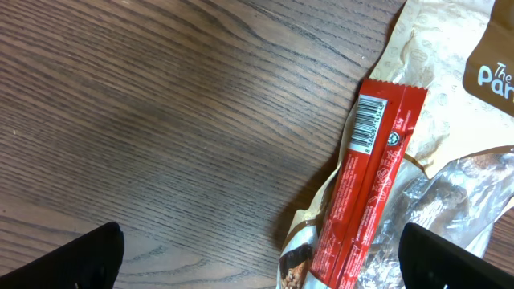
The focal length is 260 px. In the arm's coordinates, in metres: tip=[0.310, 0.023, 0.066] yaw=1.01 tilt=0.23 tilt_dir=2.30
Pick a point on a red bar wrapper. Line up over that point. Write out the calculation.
Red bar wrapper: pixel (389, 103)
Spot straight below the gripper: (249, 170)
Error right in the image ~ 0.078 m
Error up in the image ~ 0.044 m
Image right, in the arm's axes = (cos(yaw), sin(yaw)) = (cos(1.01), sin(1.01)) = (0.532, 0.847)
Image up, in the arm's axes = (-sin(yaw), cos(yaw)) = (-0.847, 0.532)
Move = error right * image right + error up * image up = 0.078 * (0.532, 0.847) + 0.044 * (-0.847, 0.532) = (0.004, 0.089) m
Goal = tip + move = (0.310, 0.023) + (0.004, 0.089) = (0.314, 0.112) m
Length of the move = sqrt(0.004**2 + 0.089**2) = 0.089 m
Lined up to begin with (within 0.02 m)? 0.089 >= 0.02, so no
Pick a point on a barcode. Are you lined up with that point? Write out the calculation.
Barcode: pixel (372, 104)
Spot straight below the gripper: (249, 170)
Error right in the image ~ 0.070 m
Error up in the image ~ 0.044 m
Image right, in the arm's axes = (cos(yaw), sin(yaw)) = (cos(1.01), sin(1.01)) = (0.532, 0.847)
Image up, in the arm's axes = (-sin(yaw), cos(yaw)) = (-0.847, 0.532)
Move = error right * image right + error up * image up = 0.070 * (0.532, 0.847) + 0.044 * (-0.847, 0.532) = (0.000, 0.083) m
Goal = tip + move = (0.310, 0.023) + (0.000, 0.083) = (0.310, 0.106) m
Length of the move = sqrt(0.000**2 + 0.083**2) = 0.083 m
Lined up (within 0.02 m)? 0.083 >= 0.02, so no
